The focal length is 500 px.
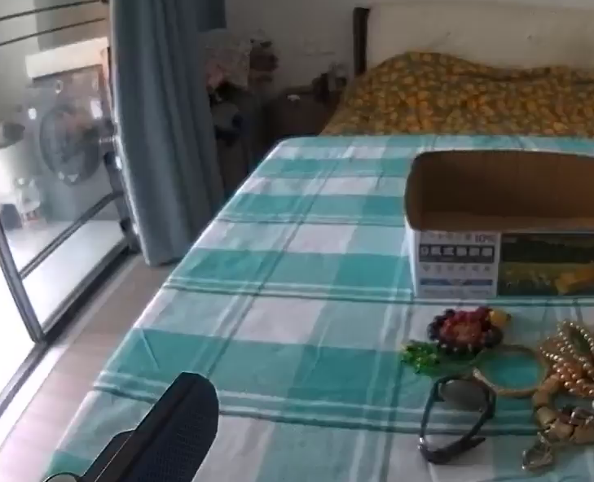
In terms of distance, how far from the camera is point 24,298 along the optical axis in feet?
5.540

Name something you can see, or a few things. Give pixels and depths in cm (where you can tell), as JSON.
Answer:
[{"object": "table", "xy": [285, 347], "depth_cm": 47.9}, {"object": "thin gold bangle", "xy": [509, 374]}, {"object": "bed", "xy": [514, 94], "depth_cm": 215.5}, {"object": "open cardboard box", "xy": [535, 225]}, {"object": "metal clasp", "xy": [538, 455], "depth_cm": 31.4}, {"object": "dark red beaded bracelet", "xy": [466, 329]}]

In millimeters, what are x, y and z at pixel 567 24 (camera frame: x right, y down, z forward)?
(1353, -1160, 2174)

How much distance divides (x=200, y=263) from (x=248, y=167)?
2.172 meters

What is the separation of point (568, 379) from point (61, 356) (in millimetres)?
1808

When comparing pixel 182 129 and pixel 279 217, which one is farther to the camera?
pixel 182 129

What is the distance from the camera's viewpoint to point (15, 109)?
259.1cm

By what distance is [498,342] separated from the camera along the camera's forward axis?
42.0 cm

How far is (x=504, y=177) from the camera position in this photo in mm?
626

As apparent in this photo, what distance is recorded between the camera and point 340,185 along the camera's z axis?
818 millimetres

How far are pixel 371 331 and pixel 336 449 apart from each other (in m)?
0.149

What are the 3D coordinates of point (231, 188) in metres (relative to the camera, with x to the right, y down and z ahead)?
(-0.350, -0.272, 2.647)

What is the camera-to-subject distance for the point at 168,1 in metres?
1.894

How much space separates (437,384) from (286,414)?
5.01 inches

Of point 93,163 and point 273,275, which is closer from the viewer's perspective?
point 273,275

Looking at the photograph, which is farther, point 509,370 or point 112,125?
point 112,125

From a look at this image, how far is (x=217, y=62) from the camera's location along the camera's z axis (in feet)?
8.151

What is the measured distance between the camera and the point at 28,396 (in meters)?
1.558
